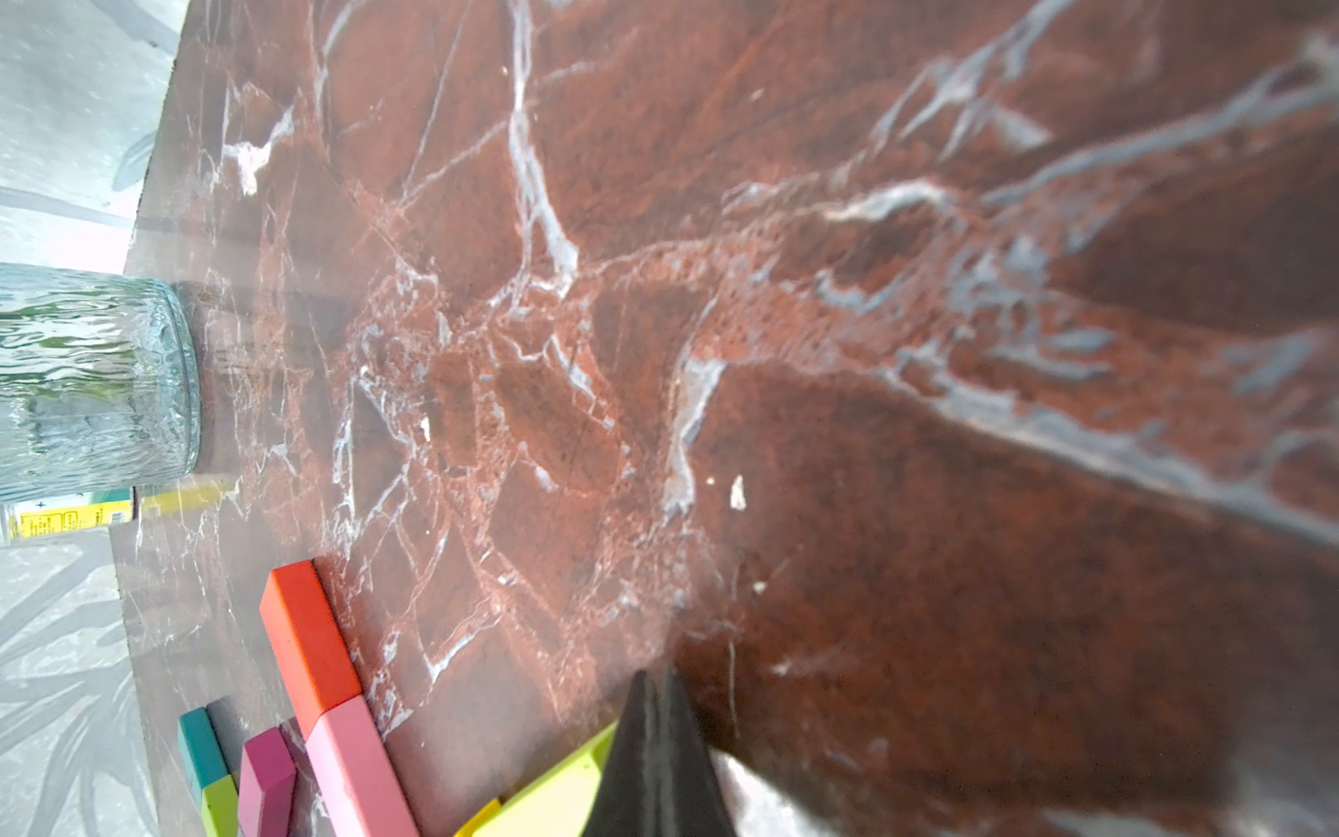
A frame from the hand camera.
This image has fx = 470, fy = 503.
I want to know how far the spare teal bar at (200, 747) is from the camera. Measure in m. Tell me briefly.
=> Roughly 0.334 m.
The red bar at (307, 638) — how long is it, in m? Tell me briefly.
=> I'd guess 0.058 m.
